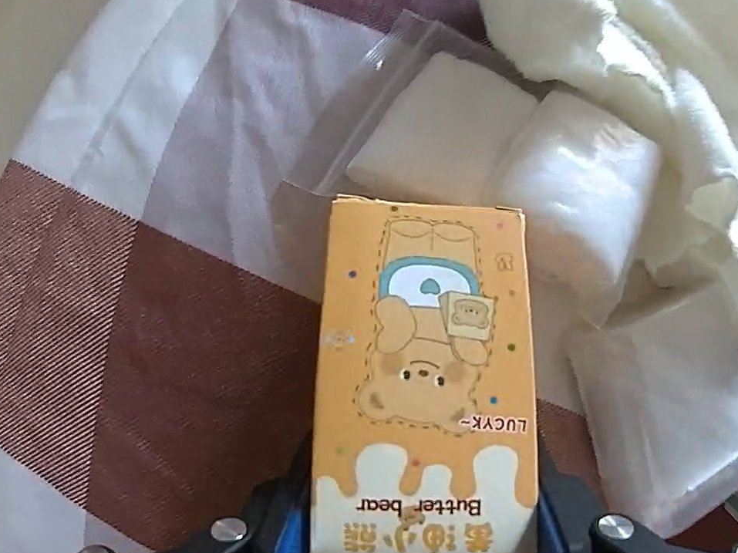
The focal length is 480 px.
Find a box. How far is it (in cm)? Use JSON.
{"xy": [424, 459], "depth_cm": 8.9}
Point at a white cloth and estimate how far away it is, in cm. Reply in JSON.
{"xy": [436, 146], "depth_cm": 14.0}
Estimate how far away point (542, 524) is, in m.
0.084
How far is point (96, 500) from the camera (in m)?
0.132
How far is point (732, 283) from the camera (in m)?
0.137
